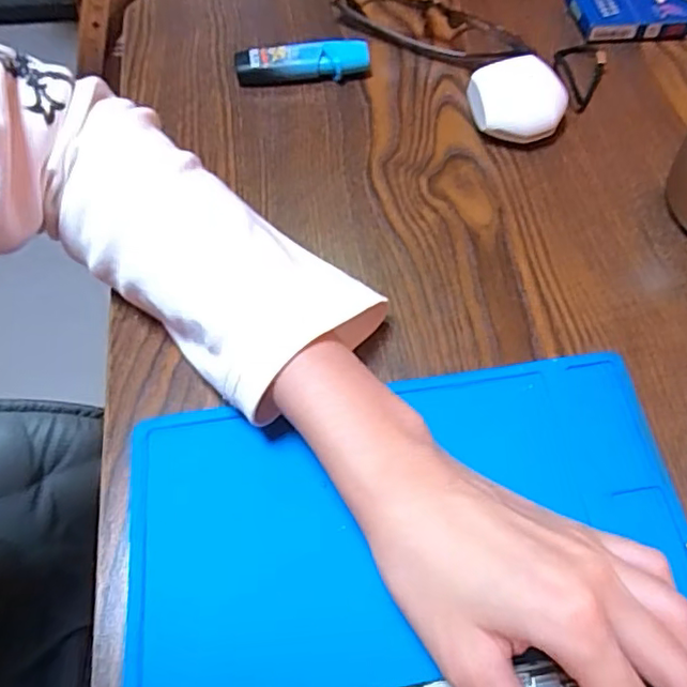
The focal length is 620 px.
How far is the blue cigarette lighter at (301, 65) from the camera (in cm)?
39.2
